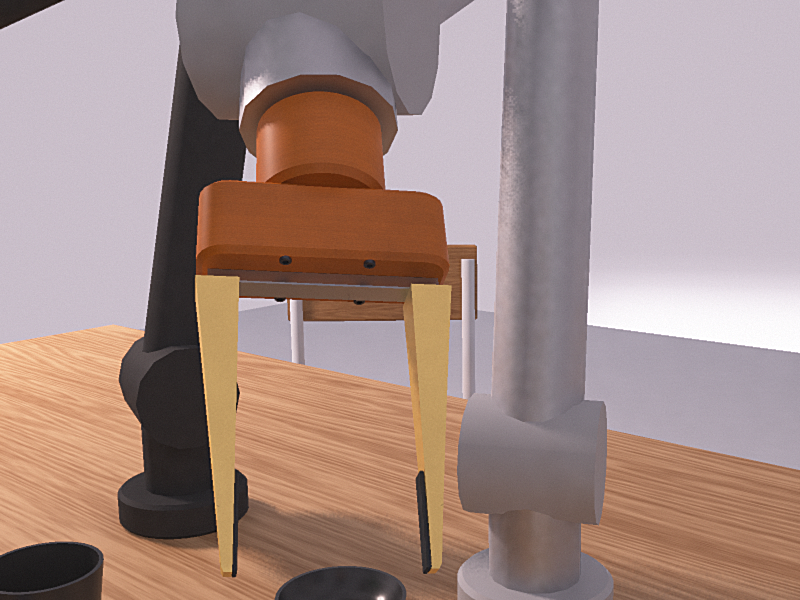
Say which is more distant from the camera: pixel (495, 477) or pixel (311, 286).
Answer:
Pixel (495, 477) is further.
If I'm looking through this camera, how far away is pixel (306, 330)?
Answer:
About 551.1 centimeters.
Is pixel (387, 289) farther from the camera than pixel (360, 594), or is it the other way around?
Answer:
The farther one is pixel (360, 594).
